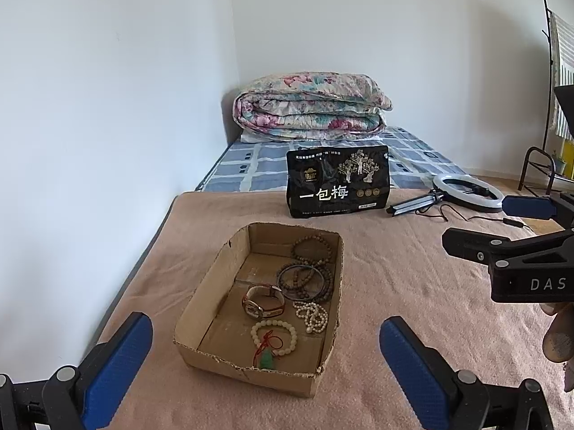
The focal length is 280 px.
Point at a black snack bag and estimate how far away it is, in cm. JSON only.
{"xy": [337, 187], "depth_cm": 58.3}
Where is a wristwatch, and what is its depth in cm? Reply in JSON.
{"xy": [263, 305], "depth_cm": 39.1}
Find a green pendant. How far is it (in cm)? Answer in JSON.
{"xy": [267, 360], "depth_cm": 30.5}
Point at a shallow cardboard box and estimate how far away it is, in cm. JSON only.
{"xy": [197, 302], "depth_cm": 34.4}
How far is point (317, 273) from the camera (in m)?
0.433
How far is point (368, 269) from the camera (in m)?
0.446
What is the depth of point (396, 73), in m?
1.383
